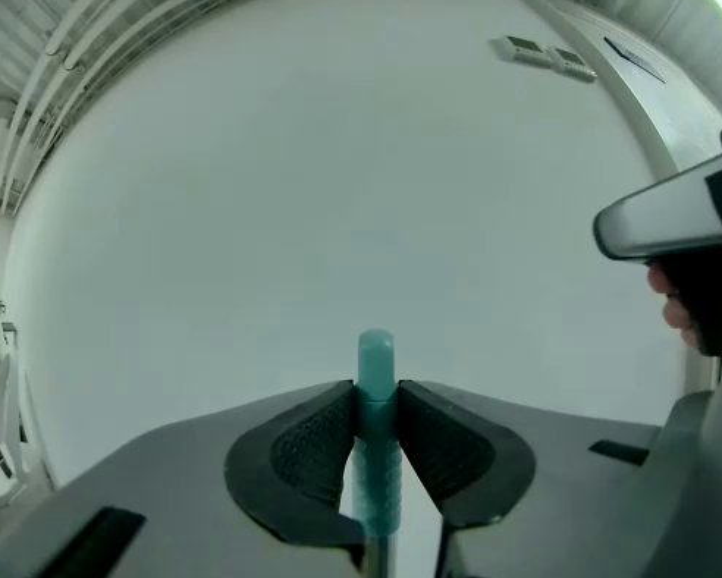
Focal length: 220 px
**Question:** Can you tell if the spot at pixel <380, 385> is more than 1.8 inches away from the camera? (yes/no)
**Answer:** yes

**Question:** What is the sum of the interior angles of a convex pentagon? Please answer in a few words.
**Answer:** 540 degrees

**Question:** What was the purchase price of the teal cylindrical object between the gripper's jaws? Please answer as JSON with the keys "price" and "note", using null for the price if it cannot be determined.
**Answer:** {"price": null, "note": "The price cannot be determined from the photo."}

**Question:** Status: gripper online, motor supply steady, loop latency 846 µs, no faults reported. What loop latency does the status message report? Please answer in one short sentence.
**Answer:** The reported loop latency is 846 µs.

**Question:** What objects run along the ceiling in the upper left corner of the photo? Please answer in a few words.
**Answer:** White pipes

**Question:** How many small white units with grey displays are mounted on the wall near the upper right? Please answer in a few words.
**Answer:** Two units

